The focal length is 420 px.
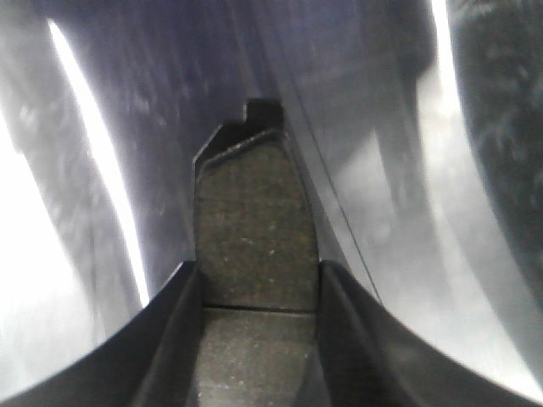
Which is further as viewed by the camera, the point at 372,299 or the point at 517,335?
the point at 517,335

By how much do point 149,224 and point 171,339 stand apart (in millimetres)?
169

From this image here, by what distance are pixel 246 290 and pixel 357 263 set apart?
0.488ft

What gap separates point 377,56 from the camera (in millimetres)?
247

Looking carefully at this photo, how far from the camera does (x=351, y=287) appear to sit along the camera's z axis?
0.332ft

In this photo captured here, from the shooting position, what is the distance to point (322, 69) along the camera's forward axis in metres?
0.246

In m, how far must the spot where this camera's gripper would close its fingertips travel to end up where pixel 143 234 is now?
0.138

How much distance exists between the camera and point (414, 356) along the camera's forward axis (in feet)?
0.242

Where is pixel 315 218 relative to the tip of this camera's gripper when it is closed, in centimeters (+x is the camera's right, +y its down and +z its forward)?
(3.2, -1.0, 12.7)

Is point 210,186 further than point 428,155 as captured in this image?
No

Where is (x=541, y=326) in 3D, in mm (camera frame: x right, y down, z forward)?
(165, 83, 248)

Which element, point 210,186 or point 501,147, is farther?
point 501,147

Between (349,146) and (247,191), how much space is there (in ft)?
0.486

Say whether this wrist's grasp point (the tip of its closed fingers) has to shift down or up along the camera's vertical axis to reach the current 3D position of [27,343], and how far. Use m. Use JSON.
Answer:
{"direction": "down", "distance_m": 0.058}

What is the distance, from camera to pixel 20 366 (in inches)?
9.10

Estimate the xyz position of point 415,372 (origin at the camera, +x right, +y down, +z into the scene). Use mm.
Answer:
(25, 30, 68)

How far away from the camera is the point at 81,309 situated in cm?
23.9

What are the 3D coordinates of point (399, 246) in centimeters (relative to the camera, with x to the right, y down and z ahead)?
(8.0, 3.6, 24.5)

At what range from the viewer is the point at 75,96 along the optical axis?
24.2 cm

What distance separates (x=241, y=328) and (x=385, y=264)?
153mm

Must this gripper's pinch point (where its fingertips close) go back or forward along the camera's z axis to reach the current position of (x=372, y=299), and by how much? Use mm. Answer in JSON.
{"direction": "back", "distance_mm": 25}

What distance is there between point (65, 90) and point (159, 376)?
0.711 feet

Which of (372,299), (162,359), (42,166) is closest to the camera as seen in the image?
(162,359)

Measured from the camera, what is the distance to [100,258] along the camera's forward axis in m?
0.239

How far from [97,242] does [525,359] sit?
0.837 feet

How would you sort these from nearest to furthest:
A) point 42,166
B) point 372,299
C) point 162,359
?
1. point 162,359
2. point 372,299
3. point 42,166

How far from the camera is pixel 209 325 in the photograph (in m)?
0.115
